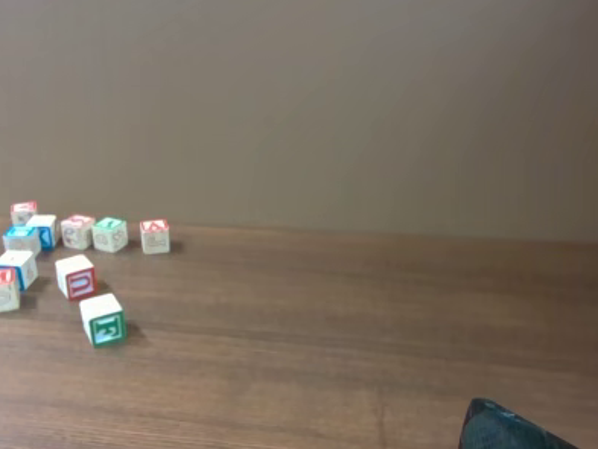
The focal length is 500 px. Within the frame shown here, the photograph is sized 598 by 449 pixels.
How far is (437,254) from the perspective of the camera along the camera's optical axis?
1.947 feet

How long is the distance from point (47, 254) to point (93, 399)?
255 mm

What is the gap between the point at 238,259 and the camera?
552mm

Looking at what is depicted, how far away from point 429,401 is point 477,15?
0.395 meters

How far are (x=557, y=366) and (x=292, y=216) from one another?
1.063 ft

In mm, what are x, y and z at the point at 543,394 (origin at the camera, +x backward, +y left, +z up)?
(-390, -179, -126)

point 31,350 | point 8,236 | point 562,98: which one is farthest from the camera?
point 562,98

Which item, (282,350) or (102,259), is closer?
(282,350)

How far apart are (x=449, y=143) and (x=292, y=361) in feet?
1.101

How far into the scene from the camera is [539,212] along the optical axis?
639 millimetres

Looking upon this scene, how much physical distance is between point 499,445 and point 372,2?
52.5cm

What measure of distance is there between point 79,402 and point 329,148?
15.49 inches

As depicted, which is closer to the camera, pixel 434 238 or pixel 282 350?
pixel 282 350

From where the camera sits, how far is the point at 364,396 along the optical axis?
37.0 centimetres

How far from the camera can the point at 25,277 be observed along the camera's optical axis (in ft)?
1.487

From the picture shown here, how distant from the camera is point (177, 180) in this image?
2.000 feet

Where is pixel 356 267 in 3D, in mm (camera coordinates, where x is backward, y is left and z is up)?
(-556, -61, -47)

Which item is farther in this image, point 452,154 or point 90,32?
point 452,154

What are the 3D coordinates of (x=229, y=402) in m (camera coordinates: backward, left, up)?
(-0.350, 0.051, -0.129)

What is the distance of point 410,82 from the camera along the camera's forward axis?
57.2 centimetres

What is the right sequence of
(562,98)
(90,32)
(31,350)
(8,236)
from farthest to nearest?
(562,98) > (90,32) > (8,236) > (31,350)

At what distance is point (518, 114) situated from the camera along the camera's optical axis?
590 millimetres

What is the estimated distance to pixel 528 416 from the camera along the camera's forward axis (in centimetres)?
36.8
